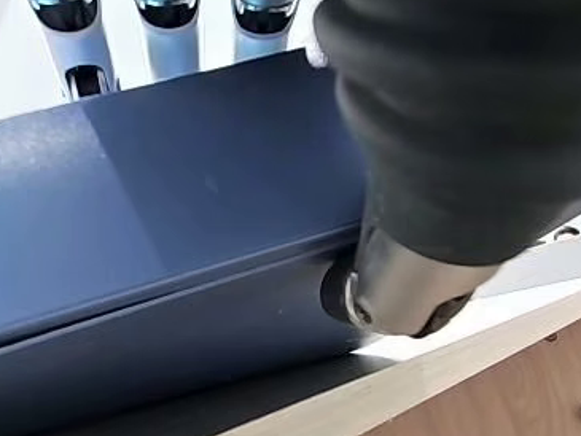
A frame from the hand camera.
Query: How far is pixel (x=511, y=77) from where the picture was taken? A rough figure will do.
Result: 0.05 m.
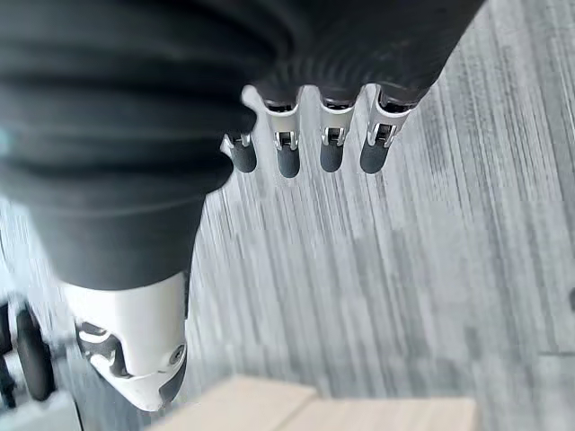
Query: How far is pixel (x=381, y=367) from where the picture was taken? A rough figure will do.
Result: 0.67 m.
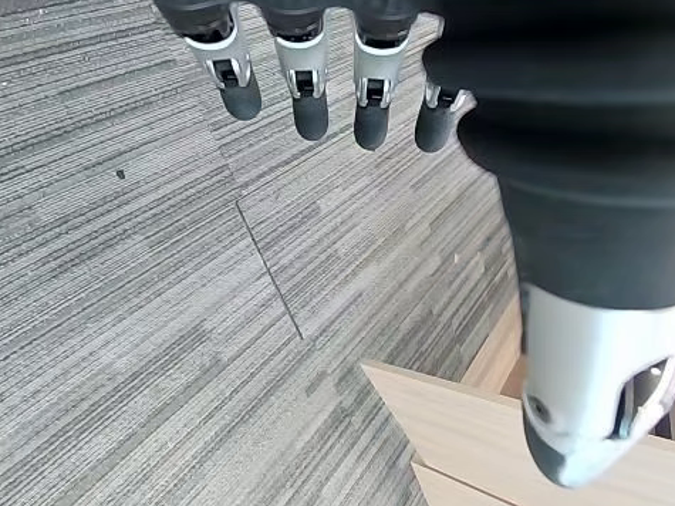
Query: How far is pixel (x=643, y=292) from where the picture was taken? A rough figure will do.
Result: 0.06 m.
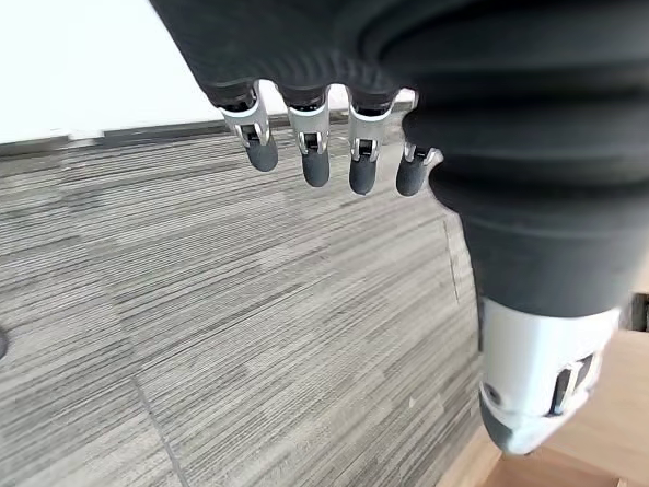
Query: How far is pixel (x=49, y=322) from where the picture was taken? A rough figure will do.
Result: 0.47 m.
